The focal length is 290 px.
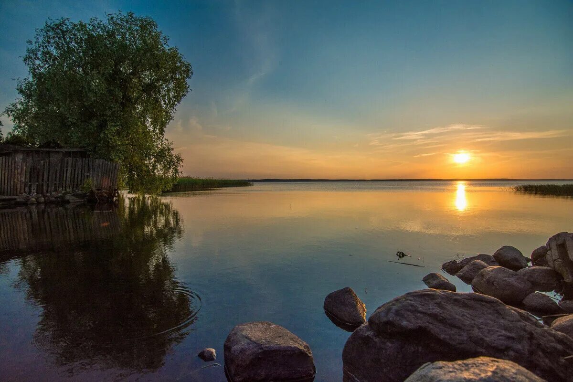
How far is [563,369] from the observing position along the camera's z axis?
3.32 m

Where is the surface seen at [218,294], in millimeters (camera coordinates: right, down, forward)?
(-1614, 2470, 7027)

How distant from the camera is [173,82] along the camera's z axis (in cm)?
2952

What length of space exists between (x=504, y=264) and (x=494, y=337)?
789 centimetres

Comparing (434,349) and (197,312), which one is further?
(197,312)

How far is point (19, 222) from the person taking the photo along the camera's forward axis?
655 inches

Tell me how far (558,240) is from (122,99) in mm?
31525

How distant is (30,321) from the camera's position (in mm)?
5340

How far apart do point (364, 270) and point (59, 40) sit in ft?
110

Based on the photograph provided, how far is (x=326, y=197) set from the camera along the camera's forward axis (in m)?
44.3

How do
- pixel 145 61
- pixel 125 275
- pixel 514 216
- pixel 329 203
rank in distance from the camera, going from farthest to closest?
pixel 329 203, pixel 145 61, pixel 514 216, pixel 125 275

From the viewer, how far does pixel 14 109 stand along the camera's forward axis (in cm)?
3603

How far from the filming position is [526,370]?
229cm

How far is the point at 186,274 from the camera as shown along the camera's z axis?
841cm

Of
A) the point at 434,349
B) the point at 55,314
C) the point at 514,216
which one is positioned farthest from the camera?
the point at 514,216

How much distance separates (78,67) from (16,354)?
1170 inches

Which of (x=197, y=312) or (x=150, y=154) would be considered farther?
(x=150, y=154)

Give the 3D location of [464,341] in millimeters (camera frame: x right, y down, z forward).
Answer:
(2171, 1839, 3590)

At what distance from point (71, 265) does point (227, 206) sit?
64.5 feet

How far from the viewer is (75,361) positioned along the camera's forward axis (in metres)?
4.21

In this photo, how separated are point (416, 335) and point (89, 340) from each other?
5.00 meters

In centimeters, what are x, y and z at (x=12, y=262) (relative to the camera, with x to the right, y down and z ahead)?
(-844, 221, 905)

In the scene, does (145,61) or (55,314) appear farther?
(145,61)
